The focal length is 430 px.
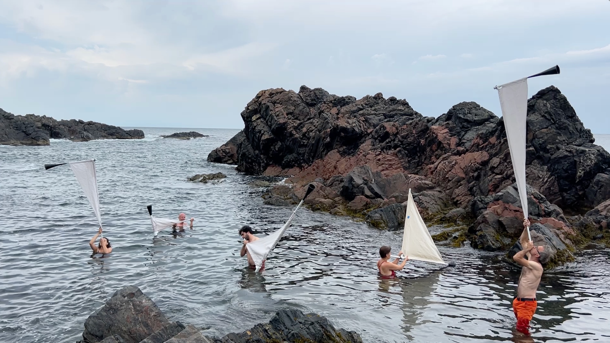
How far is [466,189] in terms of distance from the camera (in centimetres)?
2475

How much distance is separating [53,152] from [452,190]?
6485 cm

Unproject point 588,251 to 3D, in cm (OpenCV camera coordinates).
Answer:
(1059, 299, 1595)

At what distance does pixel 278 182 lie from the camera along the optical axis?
4022 centimetres

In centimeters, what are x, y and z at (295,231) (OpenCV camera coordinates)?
(-45, 293, 2075)

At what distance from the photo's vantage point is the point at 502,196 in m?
18.4

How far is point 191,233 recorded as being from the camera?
20109 mm

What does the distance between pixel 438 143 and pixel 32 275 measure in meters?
26.5

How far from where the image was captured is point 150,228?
21.0 m

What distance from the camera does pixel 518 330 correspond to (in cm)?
951

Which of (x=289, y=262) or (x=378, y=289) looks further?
(x=289, y=262)

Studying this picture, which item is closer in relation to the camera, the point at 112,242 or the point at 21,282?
the point at 21,282

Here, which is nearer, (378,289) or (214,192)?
(378,289)

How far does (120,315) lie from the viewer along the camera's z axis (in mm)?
8602

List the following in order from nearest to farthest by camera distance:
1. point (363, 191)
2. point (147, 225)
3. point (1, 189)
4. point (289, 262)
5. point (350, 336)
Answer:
1. point (350, 336)
2. point (289, 262)
3. point (147, 225)
4. point (363, 191)
5. point (1, 189)

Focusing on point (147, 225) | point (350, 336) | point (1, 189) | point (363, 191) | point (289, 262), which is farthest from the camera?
point (1, 189)

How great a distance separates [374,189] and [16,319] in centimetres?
1939

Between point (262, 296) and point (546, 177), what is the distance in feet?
59.7

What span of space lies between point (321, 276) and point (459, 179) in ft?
49.5

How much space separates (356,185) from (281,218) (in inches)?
210

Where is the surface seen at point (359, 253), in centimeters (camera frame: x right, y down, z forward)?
(215, 322, 1684)

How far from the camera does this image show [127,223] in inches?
874

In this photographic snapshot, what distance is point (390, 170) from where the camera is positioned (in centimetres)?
3241
